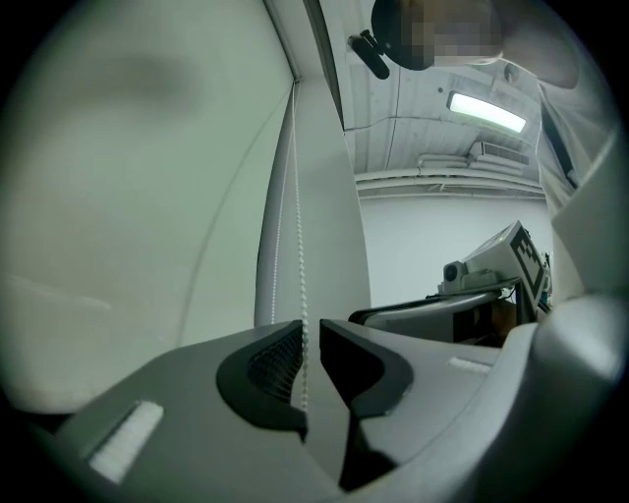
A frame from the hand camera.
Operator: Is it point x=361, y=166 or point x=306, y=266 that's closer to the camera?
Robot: point x=306, y=266
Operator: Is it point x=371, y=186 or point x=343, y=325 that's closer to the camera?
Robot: point x=343, y=325
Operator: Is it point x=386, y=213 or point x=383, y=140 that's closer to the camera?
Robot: point x=383, y=140
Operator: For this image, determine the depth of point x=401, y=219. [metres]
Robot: 1.87
